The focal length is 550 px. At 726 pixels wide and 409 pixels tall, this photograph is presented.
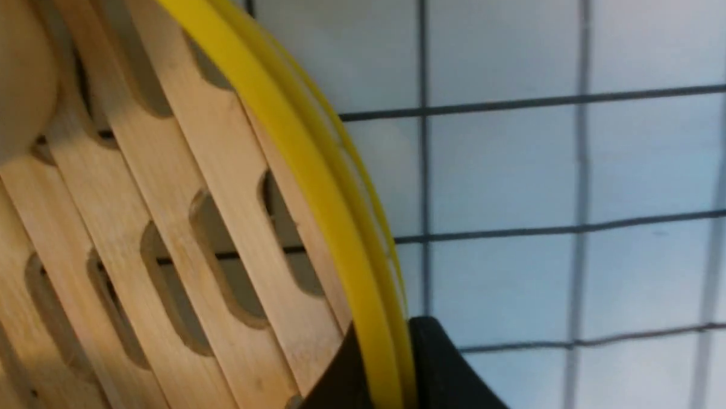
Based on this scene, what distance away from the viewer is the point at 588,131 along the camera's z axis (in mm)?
165

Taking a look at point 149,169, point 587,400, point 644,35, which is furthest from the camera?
point 587,400

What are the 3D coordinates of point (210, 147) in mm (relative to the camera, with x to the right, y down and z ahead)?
(-36, -13, 131)

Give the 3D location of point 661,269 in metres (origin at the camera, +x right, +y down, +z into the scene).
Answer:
(0.098, 0.021, 0.178)

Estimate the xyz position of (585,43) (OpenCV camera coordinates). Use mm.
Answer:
(65, -47, 159)

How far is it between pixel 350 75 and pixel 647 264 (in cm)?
11.4

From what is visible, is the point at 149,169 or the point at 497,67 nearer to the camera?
the point at 149,169

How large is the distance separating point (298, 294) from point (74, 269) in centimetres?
5.6

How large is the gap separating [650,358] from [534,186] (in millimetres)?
75

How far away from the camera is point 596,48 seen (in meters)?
0.160

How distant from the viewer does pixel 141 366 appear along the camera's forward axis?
141 mm

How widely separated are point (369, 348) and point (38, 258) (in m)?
0.103

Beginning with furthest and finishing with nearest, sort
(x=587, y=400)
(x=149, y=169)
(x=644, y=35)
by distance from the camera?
1. (x=587, y=400)
2. (x=644, y=35)
3. (x=149, y=169)

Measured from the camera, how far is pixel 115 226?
0.135 m

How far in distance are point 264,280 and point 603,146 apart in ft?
0.358

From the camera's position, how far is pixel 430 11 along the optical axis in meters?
0.156

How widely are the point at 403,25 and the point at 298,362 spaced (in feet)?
0.315

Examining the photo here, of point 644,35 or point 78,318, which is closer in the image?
point 78,318

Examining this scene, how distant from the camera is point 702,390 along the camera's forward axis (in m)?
0.189

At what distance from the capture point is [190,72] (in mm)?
129

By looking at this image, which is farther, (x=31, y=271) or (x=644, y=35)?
(x=644, y=35)

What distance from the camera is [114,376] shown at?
0.141 meters

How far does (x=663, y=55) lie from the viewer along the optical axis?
6.35 inches
